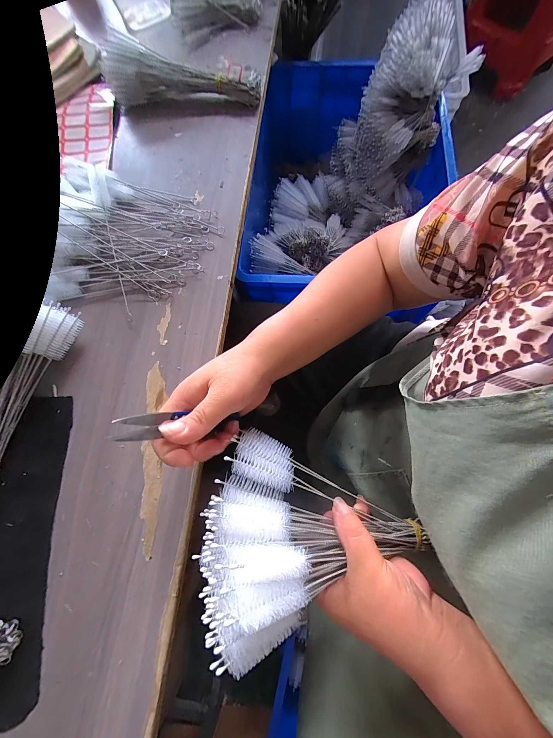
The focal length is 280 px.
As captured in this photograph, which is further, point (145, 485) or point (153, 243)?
point (153, 243)

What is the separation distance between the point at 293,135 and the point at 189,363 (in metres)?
0.79

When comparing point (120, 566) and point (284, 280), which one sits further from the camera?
point (284, 280)

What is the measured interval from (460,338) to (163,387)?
29.0 cm

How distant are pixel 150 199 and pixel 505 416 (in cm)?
46.1

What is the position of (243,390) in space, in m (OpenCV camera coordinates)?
(-0.026, 0.017, 0.226)

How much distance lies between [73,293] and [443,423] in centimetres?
42.4

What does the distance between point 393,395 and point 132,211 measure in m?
0.41

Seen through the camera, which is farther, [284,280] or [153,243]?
[284,280]

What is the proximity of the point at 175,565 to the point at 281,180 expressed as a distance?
0.83 m

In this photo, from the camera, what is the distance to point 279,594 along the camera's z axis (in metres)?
0.19

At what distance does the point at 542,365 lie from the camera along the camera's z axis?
0.14m

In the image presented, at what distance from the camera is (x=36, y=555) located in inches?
11.19

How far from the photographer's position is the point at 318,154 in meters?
0.83

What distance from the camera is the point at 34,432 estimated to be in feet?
1.04

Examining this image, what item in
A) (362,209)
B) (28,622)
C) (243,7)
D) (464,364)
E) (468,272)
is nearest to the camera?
(464,364)

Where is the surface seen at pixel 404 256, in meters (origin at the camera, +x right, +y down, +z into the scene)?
(0.125, -0.110, 0.276)

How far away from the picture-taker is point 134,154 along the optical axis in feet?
1.38

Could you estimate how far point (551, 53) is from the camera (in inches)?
51.34

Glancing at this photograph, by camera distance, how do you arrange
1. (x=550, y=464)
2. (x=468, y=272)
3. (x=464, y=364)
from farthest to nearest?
(x=468, y=272), (x=464, y=364), (x=550, y=464)

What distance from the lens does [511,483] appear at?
15.0cm

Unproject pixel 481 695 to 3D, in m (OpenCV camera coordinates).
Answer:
(0.134, 0.213, 0.185)

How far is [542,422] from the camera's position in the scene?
13.9cm
